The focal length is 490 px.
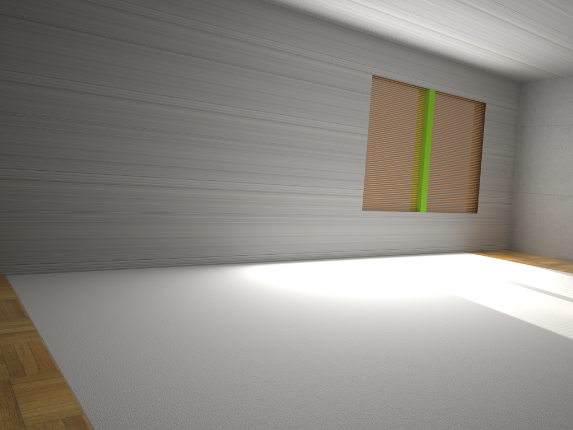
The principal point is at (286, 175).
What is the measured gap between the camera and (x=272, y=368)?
2.81m

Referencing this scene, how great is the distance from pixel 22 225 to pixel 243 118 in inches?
101

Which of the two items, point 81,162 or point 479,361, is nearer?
point 479,361

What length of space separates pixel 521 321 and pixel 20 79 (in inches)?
192

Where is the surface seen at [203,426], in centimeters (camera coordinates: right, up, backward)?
(-36, -108, -212)

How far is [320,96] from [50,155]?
11.0 ft

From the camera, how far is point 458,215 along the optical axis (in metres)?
8.32

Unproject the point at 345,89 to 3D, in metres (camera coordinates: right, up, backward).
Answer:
(0.80, 1.16, -6.72)

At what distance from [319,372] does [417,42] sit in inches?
220

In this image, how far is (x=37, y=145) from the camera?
455 centimetres

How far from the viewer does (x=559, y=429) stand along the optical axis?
2339mm

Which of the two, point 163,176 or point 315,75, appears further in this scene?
point 315,75

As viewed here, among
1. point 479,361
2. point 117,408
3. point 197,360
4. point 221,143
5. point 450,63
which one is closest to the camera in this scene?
point 117,408

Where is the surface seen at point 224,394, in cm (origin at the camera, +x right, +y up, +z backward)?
(-30, -108, -244)

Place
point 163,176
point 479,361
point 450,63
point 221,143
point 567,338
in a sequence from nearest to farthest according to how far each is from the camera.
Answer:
point 479,361 → point 567,338 → point 163,176 → point 221,143 → point 450,63

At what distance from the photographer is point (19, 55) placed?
4430mm

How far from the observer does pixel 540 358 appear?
10.9 ft

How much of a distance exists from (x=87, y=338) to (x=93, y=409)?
0.94 metres

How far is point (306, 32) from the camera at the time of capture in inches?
248

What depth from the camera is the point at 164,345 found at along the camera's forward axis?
3033 millimetres

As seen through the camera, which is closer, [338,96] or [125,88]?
[125,88]

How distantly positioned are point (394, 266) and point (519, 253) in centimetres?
355

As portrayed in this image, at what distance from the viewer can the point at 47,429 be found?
2.01m
